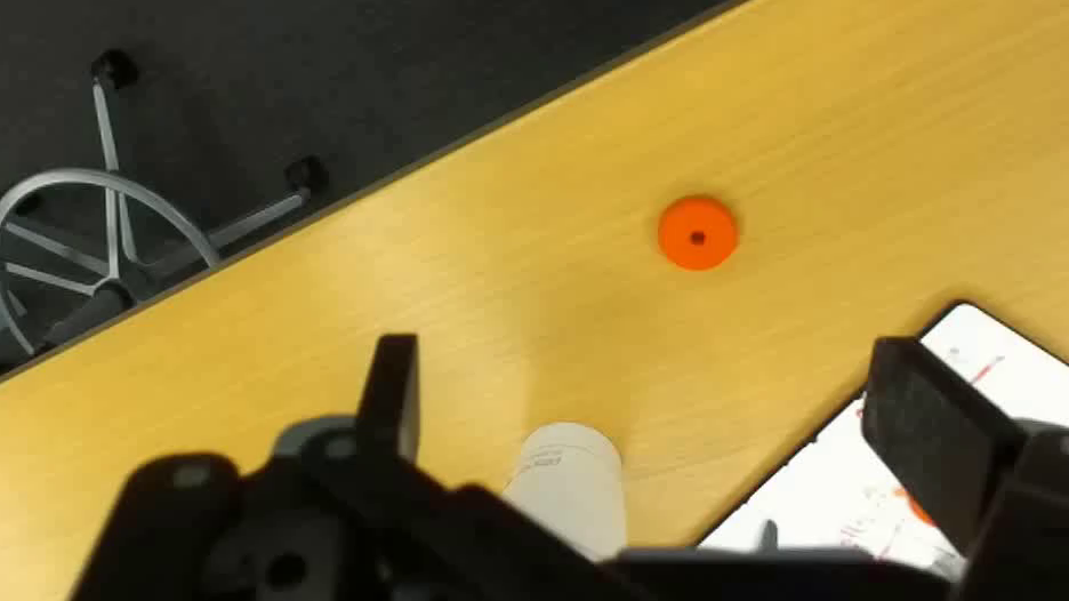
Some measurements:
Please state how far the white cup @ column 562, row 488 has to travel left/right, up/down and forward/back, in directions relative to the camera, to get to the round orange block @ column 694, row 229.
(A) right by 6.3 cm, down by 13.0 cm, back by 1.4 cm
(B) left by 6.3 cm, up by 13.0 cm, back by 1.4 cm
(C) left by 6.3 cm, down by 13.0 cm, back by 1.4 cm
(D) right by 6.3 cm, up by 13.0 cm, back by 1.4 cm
D
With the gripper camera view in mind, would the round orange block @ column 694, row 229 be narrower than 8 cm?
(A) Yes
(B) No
A
